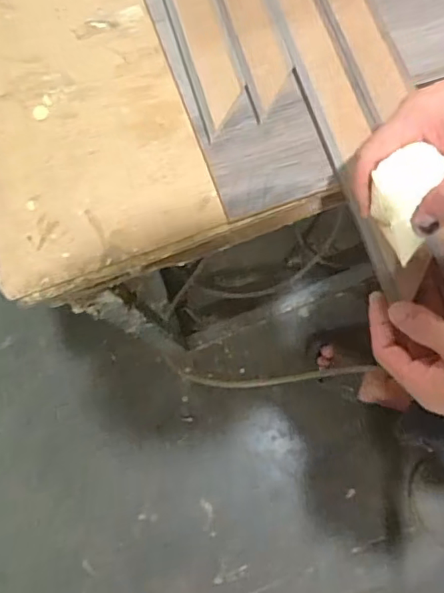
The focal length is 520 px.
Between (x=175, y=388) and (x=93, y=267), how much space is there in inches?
33.42

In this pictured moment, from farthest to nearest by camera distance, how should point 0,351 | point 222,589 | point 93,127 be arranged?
1. point 0,351
2. point 222,589
3. point 93,127

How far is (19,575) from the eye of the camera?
1172 millimetres

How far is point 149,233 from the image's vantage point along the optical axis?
0.420 metres

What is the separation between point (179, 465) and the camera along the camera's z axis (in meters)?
1.190

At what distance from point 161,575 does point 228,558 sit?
0.466ft

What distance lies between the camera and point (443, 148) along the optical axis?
1.087 feet

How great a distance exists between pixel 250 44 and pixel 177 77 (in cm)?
7.2

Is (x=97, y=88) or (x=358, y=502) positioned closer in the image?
(x=97, y=88)

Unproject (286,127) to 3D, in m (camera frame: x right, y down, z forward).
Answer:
(0.055, -0.144, 0.427)

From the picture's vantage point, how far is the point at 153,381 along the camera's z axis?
1237 mm

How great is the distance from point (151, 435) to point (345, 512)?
0.449 metres

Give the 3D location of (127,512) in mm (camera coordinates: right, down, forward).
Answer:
(-203, 461, 1180)

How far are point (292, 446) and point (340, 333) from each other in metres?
0.281

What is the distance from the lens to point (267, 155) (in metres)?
0.425

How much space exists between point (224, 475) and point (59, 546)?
0.379 metres

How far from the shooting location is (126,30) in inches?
18.31

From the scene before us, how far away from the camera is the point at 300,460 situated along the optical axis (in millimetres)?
1177

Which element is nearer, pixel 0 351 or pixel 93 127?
pixel 93 127

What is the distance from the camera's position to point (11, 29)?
46.7cm

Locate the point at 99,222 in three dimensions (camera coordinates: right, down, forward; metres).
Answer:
(-0.100, -0.062, 0.423)

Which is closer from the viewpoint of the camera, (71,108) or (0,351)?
(71,108)

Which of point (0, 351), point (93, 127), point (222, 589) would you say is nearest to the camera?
point (93, 127)
